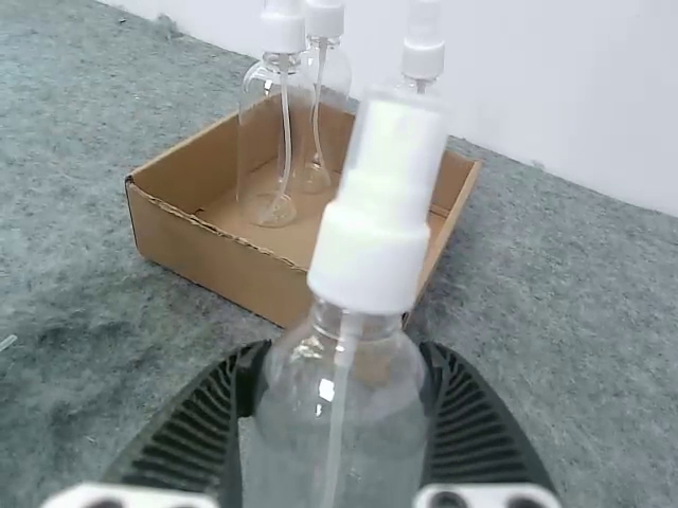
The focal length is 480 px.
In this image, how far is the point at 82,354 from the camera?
9.53 inches

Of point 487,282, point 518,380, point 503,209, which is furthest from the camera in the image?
point 503,209

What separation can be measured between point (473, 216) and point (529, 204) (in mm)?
61

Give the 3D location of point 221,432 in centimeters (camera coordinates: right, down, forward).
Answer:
(-2.5, 3.5, 9.3)

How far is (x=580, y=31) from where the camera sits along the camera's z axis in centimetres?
42.7

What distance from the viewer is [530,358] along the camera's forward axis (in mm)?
294

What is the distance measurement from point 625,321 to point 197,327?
0.284m

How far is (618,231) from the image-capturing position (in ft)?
1.327

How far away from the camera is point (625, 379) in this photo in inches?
11.63

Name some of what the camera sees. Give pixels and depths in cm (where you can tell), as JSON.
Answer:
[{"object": "upright clear bottle", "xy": [339, 422]}, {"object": "cardboard box", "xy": [201, 249], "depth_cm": 26.5}]

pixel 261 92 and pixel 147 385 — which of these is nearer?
pixel 147 385

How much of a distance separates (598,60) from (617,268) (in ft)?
0.647

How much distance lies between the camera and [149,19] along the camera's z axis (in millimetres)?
581

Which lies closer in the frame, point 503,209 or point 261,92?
point 261,92

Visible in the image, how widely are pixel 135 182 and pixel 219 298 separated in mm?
83

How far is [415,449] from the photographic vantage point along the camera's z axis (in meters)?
0.109

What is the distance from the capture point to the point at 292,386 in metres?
0.106

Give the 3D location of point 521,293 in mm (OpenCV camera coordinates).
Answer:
(121, 27, 334)
